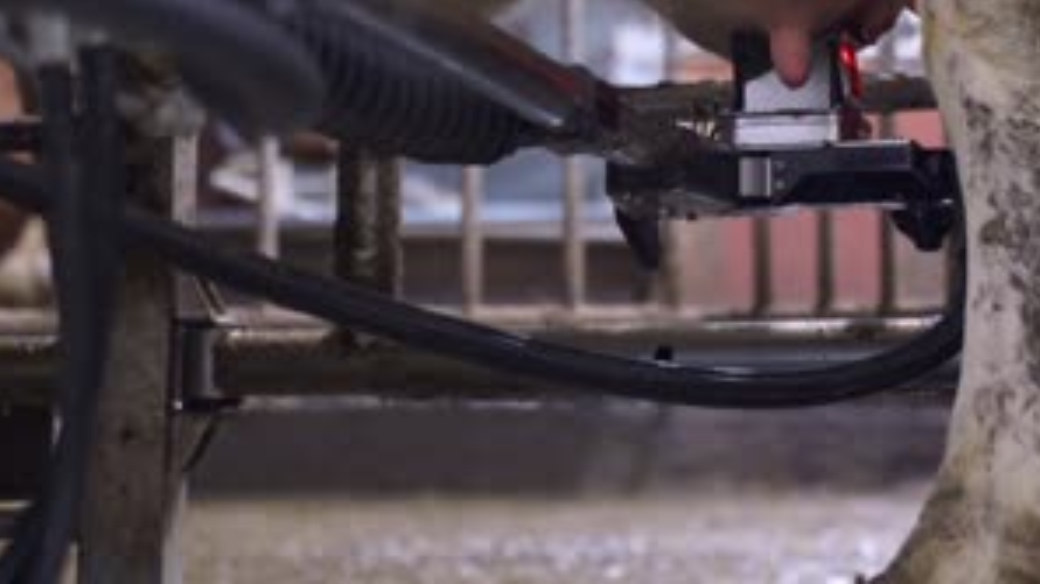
Which of these two is further from the camera: the black hose seen at (397, 92), the surface at (730, 29)? Format: JSON
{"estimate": "surface at (730, 29)"}
Guess how far the metal pipe seen at (453, 40) is from the lens. (Unit: centimeters) No need to be exact. Format: JSON
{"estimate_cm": 226}
need distance the metal pipe seen at (453, 40) to the black hose seen at (397, 92)
(Unit: centimeters) No need to be exact. Format: JSON
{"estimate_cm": 10}
Compute the norm of the vector from the surface at (1017, 278) to the surface at (996, 267). (Unit: centimeters) No need to be exact. Format: JSON
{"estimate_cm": 2}
Estimate the camera's range to the surface at (1013, 50). (Unit: centimeters) No need to be exact. Format: JSON
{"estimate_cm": 230}
At what distance from the camera does the surface at (996, 267) appear, in centimeters? No need to be exact. Format: JSON
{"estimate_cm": 228}
Report the point-to-point distance between the surface at (730, 29) and the surface at (1013, 50). (Unit: centimeters) No need to be exact. Format: JSON
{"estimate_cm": 58}
